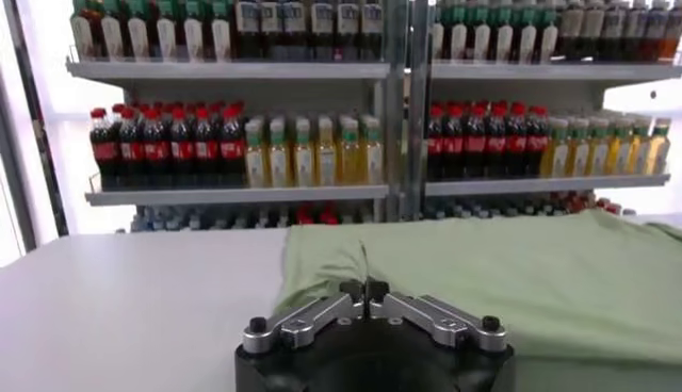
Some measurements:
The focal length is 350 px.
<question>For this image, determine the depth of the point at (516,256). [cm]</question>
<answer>about 46.6 centimeters</answer>
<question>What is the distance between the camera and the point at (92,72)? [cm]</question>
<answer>about 96.3 centimeters</answer>
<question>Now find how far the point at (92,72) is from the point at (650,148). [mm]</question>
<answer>about 1761 millimeters</answer>
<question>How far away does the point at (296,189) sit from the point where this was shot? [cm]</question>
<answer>about 106.8 centimeters</answer>
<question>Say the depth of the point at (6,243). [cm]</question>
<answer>about 170.6 centimeters</answer>
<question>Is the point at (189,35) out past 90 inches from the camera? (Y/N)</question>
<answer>N</answer>
